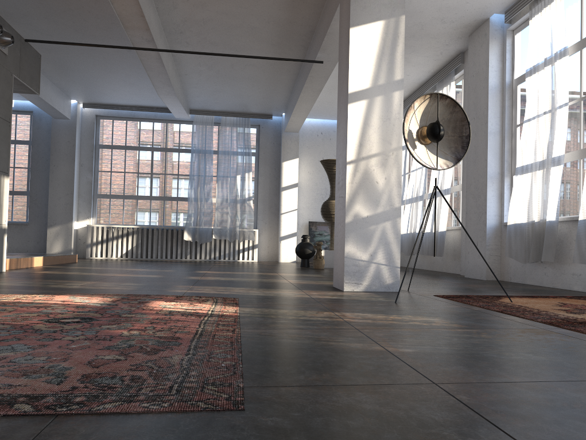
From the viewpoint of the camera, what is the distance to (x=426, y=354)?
2.11m

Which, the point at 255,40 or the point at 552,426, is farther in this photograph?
the point at 255,40

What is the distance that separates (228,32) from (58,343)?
7358 millimetres

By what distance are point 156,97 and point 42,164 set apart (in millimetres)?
3583

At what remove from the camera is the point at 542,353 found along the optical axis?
7.11 ft

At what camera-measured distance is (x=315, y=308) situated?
362 centimetres

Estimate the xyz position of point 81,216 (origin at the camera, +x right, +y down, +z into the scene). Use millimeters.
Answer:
(-5478, -93, 13450)

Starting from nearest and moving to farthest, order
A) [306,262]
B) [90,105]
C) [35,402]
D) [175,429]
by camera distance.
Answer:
[175,429] → [35,402] → [306,262] → [90,105]

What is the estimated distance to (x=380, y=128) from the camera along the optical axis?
5.22 metres

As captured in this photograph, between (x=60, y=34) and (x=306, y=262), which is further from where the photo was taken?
(x=306, y=262)

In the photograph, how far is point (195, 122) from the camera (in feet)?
44.8

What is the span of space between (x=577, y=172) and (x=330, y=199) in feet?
18.3

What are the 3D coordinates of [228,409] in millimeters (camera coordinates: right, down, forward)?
(-171, 508, 1359)

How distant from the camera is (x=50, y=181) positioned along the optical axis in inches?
514

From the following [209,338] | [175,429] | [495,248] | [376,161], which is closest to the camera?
[175,429]

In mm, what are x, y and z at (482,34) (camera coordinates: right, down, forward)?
(2952, -2878, 7850)

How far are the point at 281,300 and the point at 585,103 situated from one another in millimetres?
4476

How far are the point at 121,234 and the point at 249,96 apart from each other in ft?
15.8

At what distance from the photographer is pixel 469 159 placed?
8161mm

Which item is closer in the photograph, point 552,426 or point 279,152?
point 552,426

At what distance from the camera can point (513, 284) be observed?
6.74 metres

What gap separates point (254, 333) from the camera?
2.56 m

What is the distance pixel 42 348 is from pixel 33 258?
717 cm
